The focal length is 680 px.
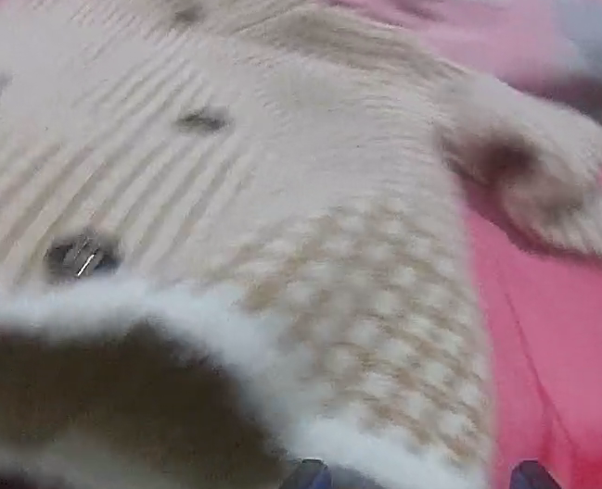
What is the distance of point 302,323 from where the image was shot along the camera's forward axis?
0.638 feet

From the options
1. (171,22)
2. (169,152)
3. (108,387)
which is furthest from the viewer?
(171,22)

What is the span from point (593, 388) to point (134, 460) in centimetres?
16.5

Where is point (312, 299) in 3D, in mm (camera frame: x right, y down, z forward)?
(3, 16, 202)

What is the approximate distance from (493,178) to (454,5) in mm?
329

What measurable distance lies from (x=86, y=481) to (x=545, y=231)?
27.4cm

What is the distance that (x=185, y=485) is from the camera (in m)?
0.169

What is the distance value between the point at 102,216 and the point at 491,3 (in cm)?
52.7

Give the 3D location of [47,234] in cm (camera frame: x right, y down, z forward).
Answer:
(-9.3, -0.5, 24.4)

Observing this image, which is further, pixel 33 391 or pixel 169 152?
pixel 169 152

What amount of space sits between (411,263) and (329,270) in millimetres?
34

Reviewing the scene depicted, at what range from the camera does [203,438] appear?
0.573ft

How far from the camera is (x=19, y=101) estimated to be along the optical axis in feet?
1.252

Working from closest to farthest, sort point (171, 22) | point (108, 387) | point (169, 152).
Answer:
point (108, 387) → point (169, 152) → point (171, 22)

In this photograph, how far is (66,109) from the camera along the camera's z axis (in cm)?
37.6

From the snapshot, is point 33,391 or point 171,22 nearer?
point 33,391

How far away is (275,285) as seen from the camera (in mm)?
199

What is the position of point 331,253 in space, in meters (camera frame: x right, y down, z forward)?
(0.010, 0.003, 0.220)

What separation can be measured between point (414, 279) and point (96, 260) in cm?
10.8

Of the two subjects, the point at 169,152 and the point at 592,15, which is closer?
the point at 169,152

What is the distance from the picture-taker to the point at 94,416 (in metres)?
0.177

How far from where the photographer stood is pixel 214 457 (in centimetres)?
17.3

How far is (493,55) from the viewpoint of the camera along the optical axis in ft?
2.068
